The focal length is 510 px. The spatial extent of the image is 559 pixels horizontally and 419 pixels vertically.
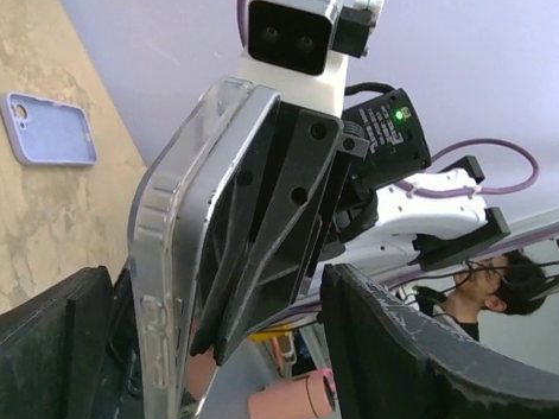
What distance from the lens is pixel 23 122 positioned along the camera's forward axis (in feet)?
1.638

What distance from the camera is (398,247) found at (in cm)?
56.8

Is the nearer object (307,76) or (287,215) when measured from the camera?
(287,215)

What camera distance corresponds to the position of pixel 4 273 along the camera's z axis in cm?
41.5

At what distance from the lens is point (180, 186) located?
11.7cm

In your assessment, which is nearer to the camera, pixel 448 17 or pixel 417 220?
pixel 417 220

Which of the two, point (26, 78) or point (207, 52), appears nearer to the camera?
point (26, 78)

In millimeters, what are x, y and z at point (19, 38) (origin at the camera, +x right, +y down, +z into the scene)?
(-298, -195, 554)

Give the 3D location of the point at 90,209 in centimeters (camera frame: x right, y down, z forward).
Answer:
(-22.5, 0.0, 59.2)

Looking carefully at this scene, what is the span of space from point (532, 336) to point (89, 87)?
3.231m

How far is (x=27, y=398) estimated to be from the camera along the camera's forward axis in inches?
3.43

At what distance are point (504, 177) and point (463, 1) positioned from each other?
293 mm

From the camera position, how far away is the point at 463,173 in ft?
1.805

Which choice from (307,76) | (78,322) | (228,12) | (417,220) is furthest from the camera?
(228,12)

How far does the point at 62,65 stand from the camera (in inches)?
25.05

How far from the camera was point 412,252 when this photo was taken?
0.582m

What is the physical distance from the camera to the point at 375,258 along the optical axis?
1.935ft

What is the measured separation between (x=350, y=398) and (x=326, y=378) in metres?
0.812

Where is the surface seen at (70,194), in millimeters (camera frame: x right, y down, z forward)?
(-236, -17, 559)

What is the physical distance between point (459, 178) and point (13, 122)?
1.486 ft

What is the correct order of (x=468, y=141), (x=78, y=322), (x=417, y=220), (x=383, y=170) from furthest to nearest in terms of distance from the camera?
(x=468, y=141) > (x=417, y=220) > (x=383, y=170) > (x=78, y=322)

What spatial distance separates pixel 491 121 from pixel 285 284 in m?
0.671

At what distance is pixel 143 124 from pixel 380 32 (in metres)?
0.394
